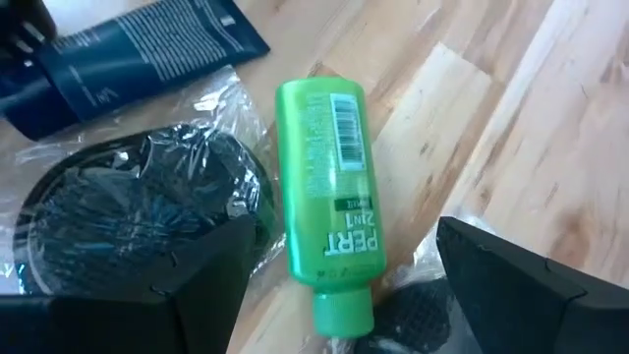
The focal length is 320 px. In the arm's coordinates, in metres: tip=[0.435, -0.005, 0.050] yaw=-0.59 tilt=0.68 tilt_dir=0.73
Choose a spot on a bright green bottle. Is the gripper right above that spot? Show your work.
Bright green bottle: at (329, 201)
Where the gripper would land: (343, 236)
Error right in the picture ~ -0.005 m
Error up in the picture ~ 0.012 m
Picture right, in the arm's axes = (cos(yaw), sin(yaw)) = (cos(-0.59), sin(-0.59)) = (0.831, -0.556)
Picture up, in the arm's axes = (-sin(yaw), cos(yaw)) = (0.556, 0.831)
Move = error right * picture right + error up * picture up = -0.005 * (0.831, -0.556) + 0.012 * (0.556, 0.831) = (0.003, 0.013) m
Goal = tip + move = (0.435, -0.005) + (0.003, 0.013) = (0.438, 0.008) m
Distance to move = sqrt(0.003**2 + 0.013**2) = 0.013 m
Lined up (within 0.02 m)? 0.013 < 0.02, so yes
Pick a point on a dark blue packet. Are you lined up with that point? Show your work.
Dark blue packet: at (129, 54)
Where the gripper would land: (343, 236)
Error right in the picture ~ -0.083 m
Error up in the picture ~ 0.068 m
Picture right, in the arm's axes = (cos(yaw), sin(yaw)) = (cos(-0.59), sin(-0.59)) = (0.831, -0.556)
Picture up, in the arm's axes = (-sin(yaw), cos(yaw)) = (0.556, 0.831)
Move = error right * picture right + error up * picture up = -0.083 * (0.831, -0.556) + 0.068 * (0.556, 0.831) = (-0.031, 0.103) m
Goal = tip + move = (0.435, -0.005) + (-0.031, 0.103) = (0.404, 0.098) m
Distance to move = sqrt((-0.031)**2 + 0.103**2) = 0.108 m
Lined up (within 0.02 m)? 0.108 >= 0.02, so no
